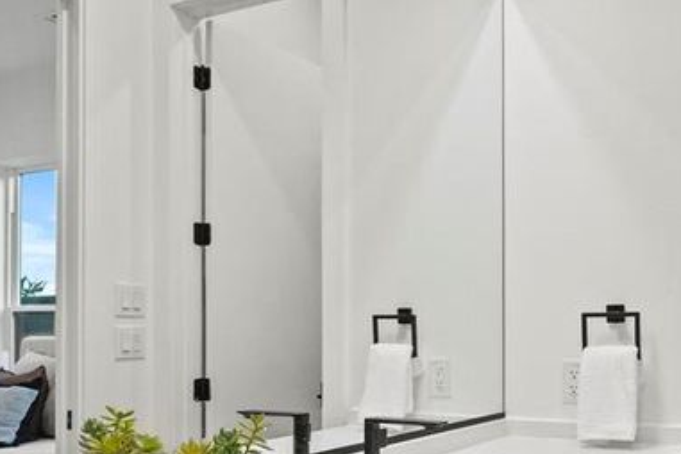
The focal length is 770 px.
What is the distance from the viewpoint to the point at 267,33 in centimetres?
158

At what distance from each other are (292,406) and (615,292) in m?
0.92

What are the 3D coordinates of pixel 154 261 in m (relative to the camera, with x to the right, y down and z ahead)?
(-0.27, 0.06, 1.30)

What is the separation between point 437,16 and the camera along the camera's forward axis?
2099 millimetres

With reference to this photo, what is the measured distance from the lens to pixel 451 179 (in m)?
2.11

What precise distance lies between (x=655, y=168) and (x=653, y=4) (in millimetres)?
427

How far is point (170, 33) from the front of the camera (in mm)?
1379

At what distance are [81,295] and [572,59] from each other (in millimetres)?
1452

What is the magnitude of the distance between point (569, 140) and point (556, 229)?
0.81 ft

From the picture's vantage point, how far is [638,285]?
6.20 feet

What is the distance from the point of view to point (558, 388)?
2.00 m

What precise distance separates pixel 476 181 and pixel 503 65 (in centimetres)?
36

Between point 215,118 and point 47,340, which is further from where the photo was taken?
point 215,118

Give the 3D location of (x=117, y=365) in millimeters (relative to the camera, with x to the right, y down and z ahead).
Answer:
(-318, 212, 1232)

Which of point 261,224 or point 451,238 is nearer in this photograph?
point 261,224

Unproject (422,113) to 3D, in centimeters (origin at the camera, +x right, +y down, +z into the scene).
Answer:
(22, -29, 206)

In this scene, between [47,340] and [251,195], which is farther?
[251,195]

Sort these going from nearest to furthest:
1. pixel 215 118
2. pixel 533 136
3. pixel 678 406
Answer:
pixel 215 118, pixel 678 406, pixel 533 136

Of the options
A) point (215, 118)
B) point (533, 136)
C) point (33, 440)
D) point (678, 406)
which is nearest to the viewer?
point (33, 440)

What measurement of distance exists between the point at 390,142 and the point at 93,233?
2.95ft

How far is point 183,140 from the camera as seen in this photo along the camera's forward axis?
1.38 m

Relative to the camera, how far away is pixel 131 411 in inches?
48.6

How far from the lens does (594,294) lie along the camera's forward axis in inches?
77.7
